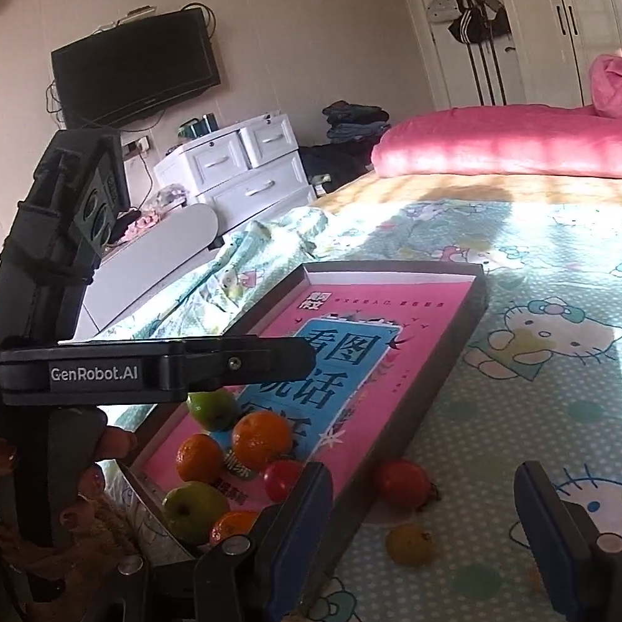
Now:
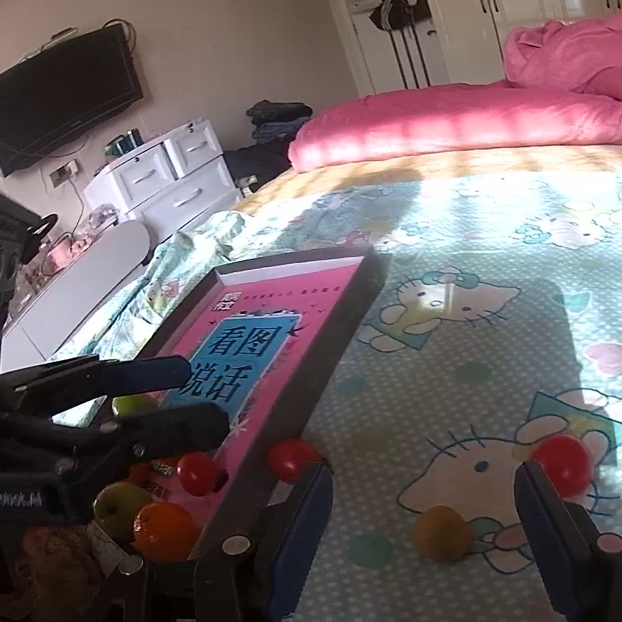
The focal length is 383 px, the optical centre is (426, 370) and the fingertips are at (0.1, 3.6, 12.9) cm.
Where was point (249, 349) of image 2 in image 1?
[342, 356]
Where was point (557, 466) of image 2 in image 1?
out of view
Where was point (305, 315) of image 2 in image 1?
[406, 327]
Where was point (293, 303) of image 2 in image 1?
[392, 313]
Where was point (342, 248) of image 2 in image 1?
[445, 263]
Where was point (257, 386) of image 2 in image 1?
[355, 397]
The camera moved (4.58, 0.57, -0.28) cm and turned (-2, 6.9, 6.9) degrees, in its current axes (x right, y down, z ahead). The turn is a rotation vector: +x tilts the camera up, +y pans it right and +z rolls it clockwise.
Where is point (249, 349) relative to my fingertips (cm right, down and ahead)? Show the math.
In image 1: (342, 356)
Lens distortion: too large to triangulate
Depth ≈ 31.1 cm
Right of the camera ≈ -15.6 cm
Down from the camera ≈ -1.8 cm
From the fingertips = (right, down, depth) − fingertips = (-15.6, -1.8, 31.1) − (0.1, 3.6, 12.9) = (-15.7, -5.4, 18.2) cm
Between the fingers? no
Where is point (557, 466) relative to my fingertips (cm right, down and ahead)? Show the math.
In image 1: out of view, so can't triangulate
Depth ≈ 16.9 cm
Right of the camera ≈ 6.2 cm
Down from the camera ≈ 4.5 cm
From the fingertips = (right, down, depth) − fingertips = (6.2, 4.5, 16.9) − (0.1, 3.6, 12.9) = (6.1, 0.9, 4.0) cm
Between the fingers? no
